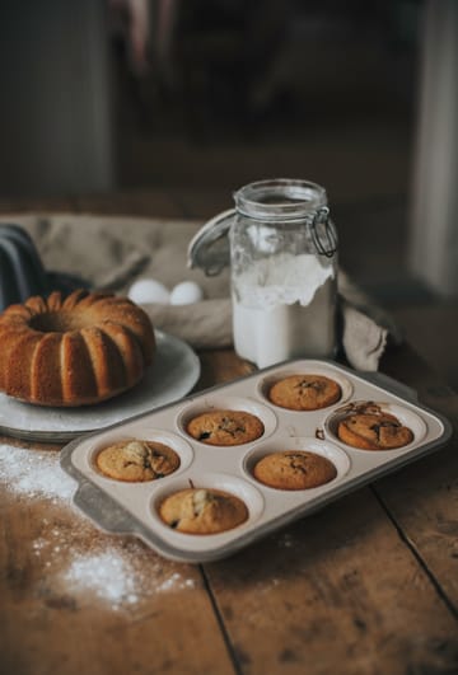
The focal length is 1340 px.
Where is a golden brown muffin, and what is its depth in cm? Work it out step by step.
Position in the image: (202, 511)
Edges: (159, 510), (247, 511)
Span in the image = sqrt((247 - 159)^2 + (511 - 510)^2) = 88 px
True span: about 6.9 cm
Distance from the camera = focal length * true span / span in the image = 1340 * 6.9 / 88 = 105.1 cm
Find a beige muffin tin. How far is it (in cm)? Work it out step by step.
Position in the image: (241, 459)
Edges: (76, 501), (435, 413)
Span in the image = sqrt((435 - 76)^2 + (501 - 413)^2) = 370 px
True span: about 30.5 cm
Distance from the camera = focal length * true span / span in the image = 1340 * 30.5 / 370 = 110.5 cm
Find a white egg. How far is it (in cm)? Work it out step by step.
Position in the image: (149, 291)
Edges: (129, 289), (169, 295)
Span in the image = sqrt((169 - 129)^2 + (295 - 289)^2) = 40 px
True span: about 4.4 cm
Distance from the camera = focal length * true span / span in the image = 1340 * 4.4 / 40 = 147.4 cm
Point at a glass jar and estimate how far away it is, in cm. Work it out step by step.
Position in the image: (277, 270)
Edges: (265, 181), (289, 357)
Span in the image = sqrt((289 - 265)^2 + (357 - 181)^2) = 178 px
True span: about 17.2 cm
Distance from the camera = focal length * true span / span in the image = 1340 * 17.2 / 178 = 129.5 cm
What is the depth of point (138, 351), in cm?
123.0
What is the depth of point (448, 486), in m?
1.128
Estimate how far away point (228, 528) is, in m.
1.036
